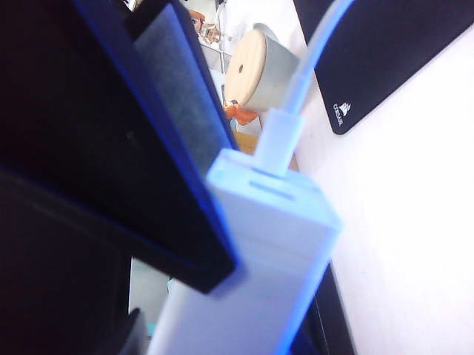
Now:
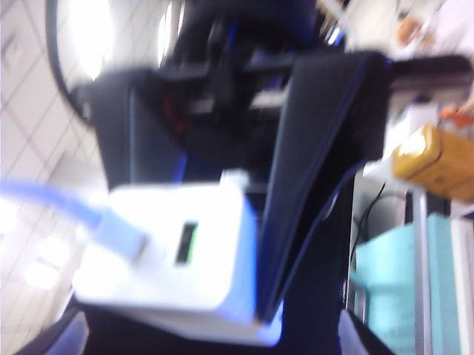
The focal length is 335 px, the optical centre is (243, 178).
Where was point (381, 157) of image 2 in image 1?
moved
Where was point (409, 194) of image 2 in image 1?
hidden
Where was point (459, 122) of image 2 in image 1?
[240, 117]
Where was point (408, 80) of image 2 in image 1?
out of view
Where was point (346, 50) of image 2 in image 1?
moved
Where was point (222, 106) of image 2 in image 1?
out of view
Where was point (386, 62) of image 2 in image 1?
moved
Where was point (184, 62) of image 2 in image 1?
out of view
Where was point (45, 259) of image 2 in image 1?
out of view
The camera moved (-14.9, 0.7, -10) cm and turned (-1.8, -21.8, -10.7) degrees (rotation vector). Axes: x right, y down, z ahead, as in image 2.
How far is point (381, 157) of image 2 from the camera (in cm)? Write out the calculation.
Same point in image 1: it moved, so can't triangulate
Depth ≈ 14.0 cm
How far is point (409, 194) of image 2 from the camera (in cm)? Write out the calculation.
Same point in image 1: hidden, so can't triangulate
Depth ≈ 65.8 cm
